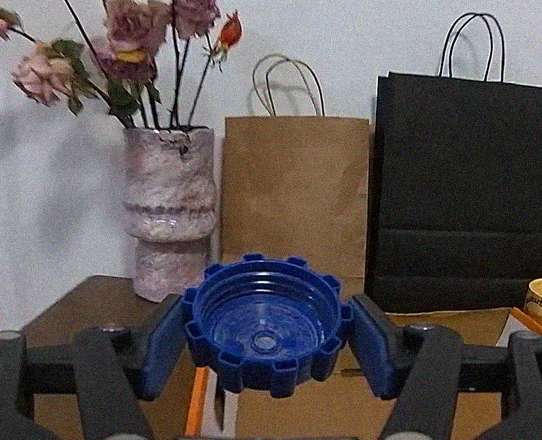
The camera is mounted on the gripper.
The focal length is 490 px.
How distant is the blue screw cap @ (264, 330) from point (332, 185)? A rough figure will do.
A straight line from point (332, 185) to the blue screw cap @ (264, 330) would be 52 cm long.
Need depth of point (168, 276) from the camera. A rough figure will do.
In camera coordinates, point (168, 276) has a depth of 65 cm.
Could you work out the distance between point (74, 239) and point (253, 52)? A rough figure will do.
The distance from point (74, 239) to point (253, 52) is 43 cm.
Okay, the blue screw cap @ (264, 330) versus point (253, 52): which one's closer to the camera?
The nearer to the camera, of the blue screw cap @ (264, 330) and point (253, 52), is the blue screw cap @ (264, 330).
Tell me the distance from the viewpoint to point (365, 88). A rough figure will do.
Point (365, 88) appears at a camera distance of 68 cm.
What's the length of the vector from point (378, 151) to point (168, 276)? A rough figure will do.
The direct distance between point (378, 151) and point (168, 276) works out to 33 cm.
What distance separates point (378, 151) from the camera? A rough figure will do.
From the viewpoint of this photo, point (378, 151) is 61 cm away.
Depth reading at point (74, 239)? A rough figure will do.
Along the camera's viewing axis, point (74, 239) is 78 cm out.
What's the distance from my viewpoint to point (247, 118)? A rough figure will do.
Point (247, 118) is at a depth of 67 cm.
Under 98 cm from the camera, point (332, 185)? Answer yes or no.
Yes.
